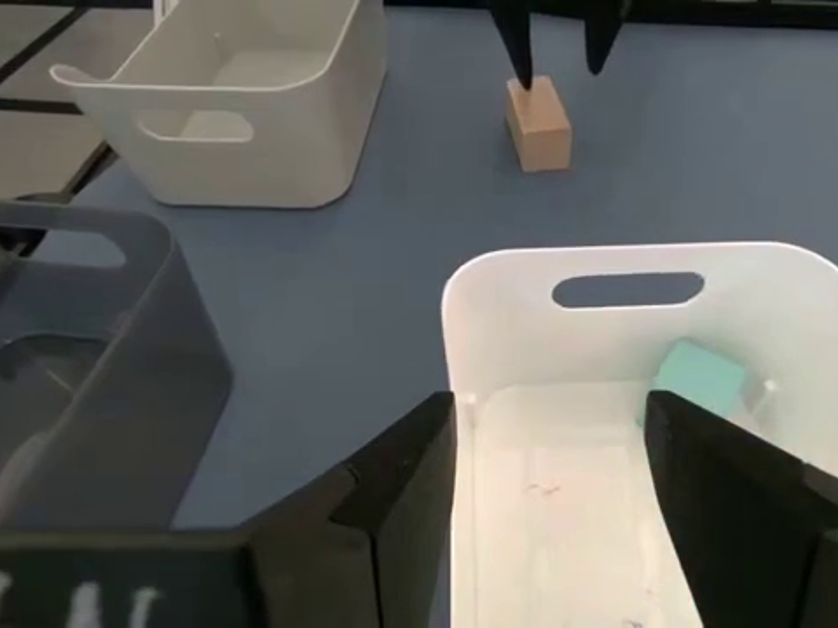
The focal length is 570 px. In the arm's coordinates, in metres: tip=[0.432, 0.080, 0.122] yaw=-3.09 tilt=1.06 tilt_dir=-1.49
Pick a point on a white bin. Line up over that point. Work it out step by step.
White bin: pixel (222, 96)
Where the gripper would land: (540, 588)
Error right in the image ≈ -0.141 m
Error up in the image ≈ 0.196 m
Image right, in the arm's axes = (cos(yaw), sin(yaw)) = (cos(-3.09), sin(-3.09)) = (-0.999, -0.052)
Image up, in the arm's axes = (-sin(yaw), cos(yaw)) = (0.052, -0.999)
Move = error right × image right + error up × image up = -0.141 × (-0.999, -0.052) + 0.196 × (0.052, -0.999) = (0.151, -0.188) m
New position = tip + move = (0.432, 0.080) + (0.151, -0.188) = (0.583, -0.108) m
Distance to move = √(0.151² + (-0.188)²) = 0.241 m
Lined up to begin with (within 0.02 m)? 0.241 ≥ 0.02, so no
